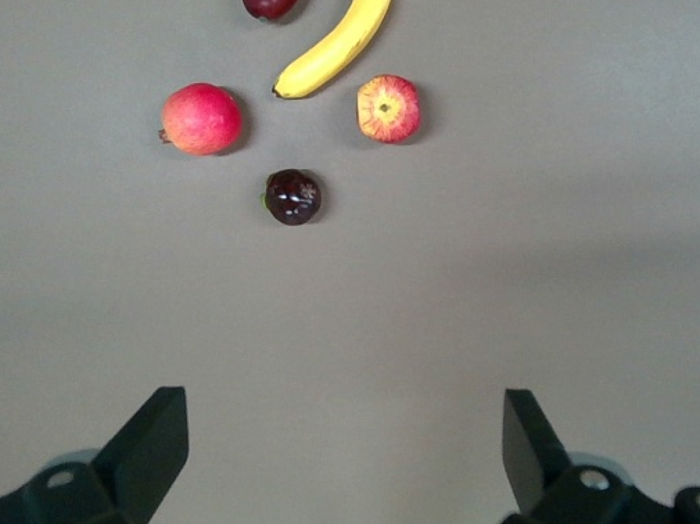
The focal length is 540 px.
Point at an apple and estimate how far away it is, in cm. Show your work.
Position in the image: (388, 110)
Endpoints: (388, 75), (388, 142)
Size in pixels = 142 - 75 = 67 px
Real size ≈ 6.6 cm
Distance from the camera = focal length × real size / size in pixels = 540 × 6.6 / 67 = 53.2 cm
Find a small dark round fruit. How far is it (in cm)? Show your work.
Position in the image: (293, 197)
Endpoints: (267, 184), (317, 210)
Size in pixels = √((317 - 267)² + (210 - 184)²) = 56 px
Real size ≈ 6.0 cm
Distance from the camera = focal length × real size / size in pixels = 540 × 6.0 / 56 = 57.9 cm
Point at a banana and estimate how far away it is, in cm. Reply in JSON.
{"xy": [351, 35], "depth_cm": 55.0}
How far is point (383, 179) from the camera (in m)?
0.607
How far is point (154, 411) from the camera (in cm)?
13.2
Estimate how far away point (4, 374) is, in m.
0.666
